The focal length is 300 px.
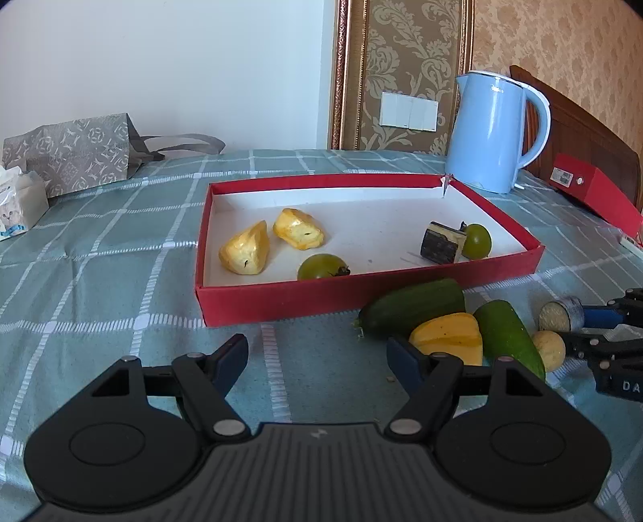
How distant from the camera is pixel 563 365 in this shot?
0.534 ft

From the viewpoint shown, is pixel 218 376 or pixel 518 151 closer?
pixel 218 376

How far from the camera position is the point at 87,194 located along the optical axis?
384 mm

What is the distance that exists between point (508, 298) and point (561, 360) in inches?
3.46

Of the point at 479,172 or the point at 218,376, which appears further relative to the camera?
the point at 479,172

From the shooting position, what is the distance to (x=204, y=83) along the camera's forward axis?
61.6cm

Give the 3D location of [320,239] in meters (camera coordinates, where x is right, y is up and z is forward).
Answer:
(0.002, 0.024, 0.259)

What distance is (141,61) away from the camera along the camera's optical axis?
20.75 inches

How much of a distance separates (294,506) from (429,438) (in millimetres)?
37

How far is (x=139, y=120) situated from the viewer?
61.2 centimetres

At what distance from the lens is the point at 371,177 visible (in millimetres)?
362

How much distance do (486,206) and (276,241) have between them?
0.845 ft

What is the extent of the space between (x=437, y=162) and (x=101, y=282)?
669mm

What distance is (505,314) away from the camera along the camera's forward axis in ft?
0.546

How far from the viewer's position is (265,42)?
1.944 ft

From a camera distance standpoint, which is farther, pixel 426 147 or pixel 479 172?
pixel 426 147

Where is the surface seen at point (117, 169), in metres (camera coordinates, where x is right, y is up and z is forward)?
(-0.333, 0.164, 0.401)

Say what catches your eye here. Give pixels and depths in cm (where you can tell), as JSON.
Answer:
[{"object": "red tray", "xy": [281, 299], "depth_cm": 18.4}, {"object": "red box", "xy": [595, 193]}, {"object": "yellow wedge", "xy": [448, 337], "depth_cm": 15.9}, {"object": "tissue pack", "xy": [20, 205]}, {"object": "light blue kettle", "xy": [490, 133], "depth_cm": 45.7}, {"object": "grey paper bag", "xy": [72, 149], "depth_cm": 35.5}]
